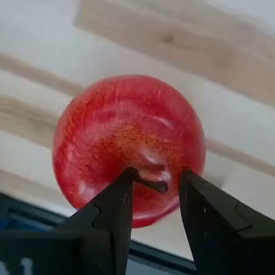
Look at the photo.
On which side, left or right, of the fingers is the glossy red round fruit seen at (130,141)?
A: right
B: left
Answer: B: left
Vertical misalignment, gripper frame, to the glossy red round fruit seen at (130,141): how much and which way (cm)?
Answer: Up by 1.9 cm.
Along the viewing direction, how far away is the glossy red round fruit seen at (130,141)?
A: 5.0 cm
B: 42.4 cm
C: 20.7 cm
D: 10.1 cm
Answer: D: 10.1 cm
